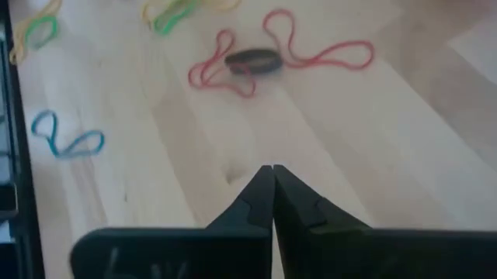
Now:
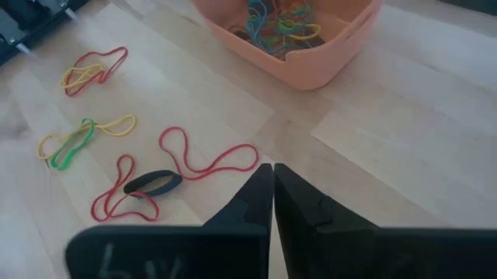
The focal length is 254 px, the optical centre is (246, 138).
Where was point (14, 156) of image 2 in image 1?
[120, 15]
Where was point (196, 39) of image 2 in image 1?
out of view
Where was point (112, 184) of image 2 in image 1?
[210, 55]
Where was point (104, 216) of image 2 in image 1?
[200, 84]
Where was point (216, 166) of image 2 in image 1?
[322, 58]
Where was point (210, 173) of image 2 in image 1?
[314, 64]
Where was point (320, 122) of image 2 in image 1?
[465, 31]
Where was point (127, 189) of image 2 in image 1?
[229, 60]
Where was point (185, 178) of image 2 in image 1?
[285, 64]
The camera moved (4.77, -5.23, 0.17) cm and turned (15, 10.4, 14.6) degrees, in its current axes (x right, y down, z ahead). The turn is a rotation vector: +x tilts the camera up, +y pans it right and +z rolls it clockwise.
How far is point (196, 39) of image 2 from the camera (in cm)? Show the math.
Same point in image 1: out of view, so can't triangulate
Depth by eye ≈ 38.6 cm
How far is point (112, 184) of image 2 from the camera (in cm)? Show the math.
Same point in image 1: (210, 55)
Lens distortion: small
Corrected for the turn = (210, 55) rotated by (-15, -10.4, -14.6) degrees = (152, 139)
Shift in y = 139 - 184 = -45 px
Pixels from centre = 139 - 138 = 1 px
Depth = (focal length × move down - pixels from centre × move ahead) / shift = (254 × (-5.23) - 1 × 0.17) / (-45) = (-1328.42 - 0.17) / (-45) = -1328.59 / (-45) = 29.5 cm
